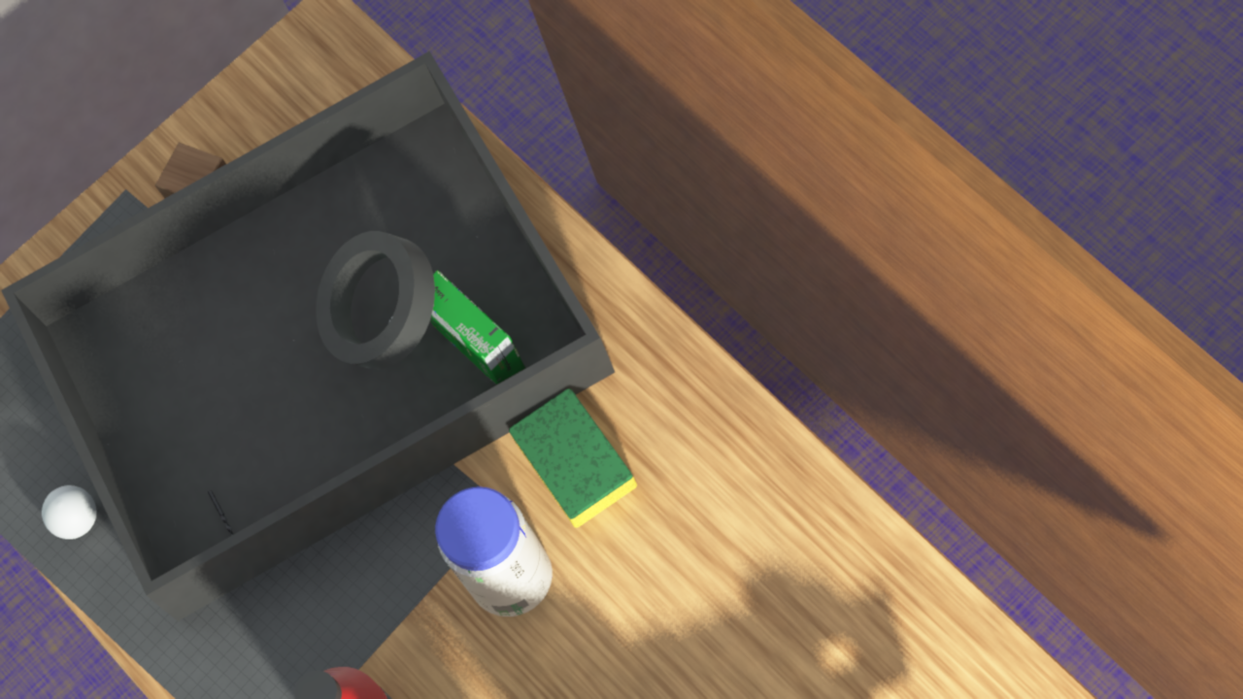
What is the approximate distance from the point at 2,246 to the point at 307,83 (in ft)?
1.668

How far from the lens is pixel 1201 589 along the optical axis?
205.0cm

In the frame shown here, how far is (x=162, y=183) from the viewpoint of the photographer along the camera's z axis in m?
2.019

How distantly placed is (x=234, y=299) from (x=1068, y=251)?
70.3 cm

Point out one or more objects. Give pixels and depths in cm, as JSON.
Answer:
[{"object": "jar", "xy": [493, 551], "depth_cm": 175.6}, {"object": "box", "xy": [474, 332], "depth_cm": 189.0}]

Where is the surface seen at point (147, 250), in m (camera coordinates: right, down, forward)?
(-0.395, -0.082, 2.012)

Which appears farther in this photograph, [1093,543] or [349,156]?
[1093,543]

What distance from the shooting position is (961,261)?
1905 mm

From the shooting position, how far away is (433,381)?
1.958 metres

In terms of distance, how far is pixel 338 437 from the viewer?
195.2 centimetres

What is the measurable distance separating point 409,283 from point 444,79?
0.194m

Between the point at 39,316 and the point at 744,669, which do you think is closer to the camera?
the point at 744,669

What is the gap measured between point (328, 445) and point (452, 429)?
130mm

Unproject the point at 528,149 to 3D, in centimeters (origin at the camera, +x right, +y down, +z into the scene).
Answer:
(-10.8, -23.3, 282.8)

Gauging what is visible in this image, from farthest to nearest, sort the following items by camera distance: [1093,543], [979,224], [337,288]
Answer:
1. [1093,543]
2. [337,288]
3. [979,224]

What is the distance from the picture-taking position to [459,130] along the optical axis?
203.9 cm

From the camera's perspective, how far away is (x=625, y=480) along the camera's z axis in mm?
1876

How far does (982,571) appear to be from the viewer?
8.394 ft
